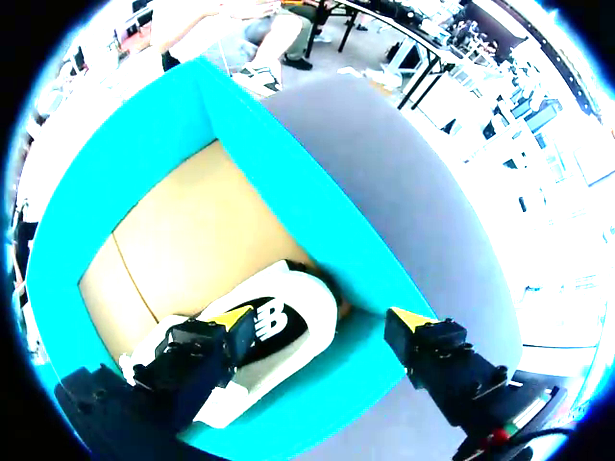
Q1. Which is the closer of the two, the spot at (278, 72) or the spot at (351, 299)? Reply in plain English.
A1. The spot at (351, 299) is nearer the lens.

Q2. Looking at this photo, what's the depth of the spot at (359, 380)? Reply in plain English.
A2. Close to 10.9 centimetres.

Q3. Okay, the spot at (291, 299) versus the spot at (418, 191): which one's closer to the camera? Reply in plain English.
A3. That's the spot at (291, 299).

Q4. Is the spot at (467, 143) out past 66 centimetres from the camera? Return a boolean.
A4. True

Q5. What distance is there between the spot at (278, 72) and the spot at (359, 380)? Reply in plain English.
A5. Looks like 98.8 centimetres.

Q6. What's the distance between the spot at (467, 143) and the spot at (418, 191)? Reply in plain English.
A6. 216.7 centimetres

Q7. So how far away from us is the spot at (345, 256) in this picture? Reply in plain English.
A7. Approximately 14.3 centimetres.

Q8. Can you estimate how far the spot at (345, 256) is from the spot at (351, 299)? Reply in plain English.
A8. Somewhere around 9.3 centimetres.

